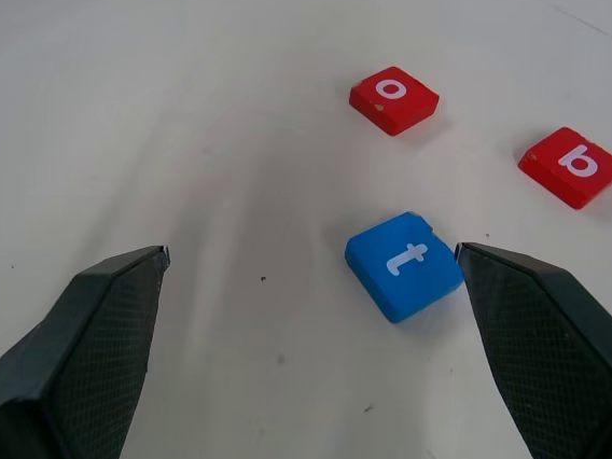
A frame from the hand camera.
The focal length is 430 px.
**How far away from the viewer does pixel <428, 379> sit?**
Around 130 mm

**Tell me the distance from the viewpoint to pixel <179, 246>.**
Around 159 mm

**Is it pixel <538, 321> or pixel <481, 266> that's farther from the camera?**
Pixel <481, 266>

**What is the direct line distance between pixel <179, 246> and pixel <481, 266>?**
Around 108 mm

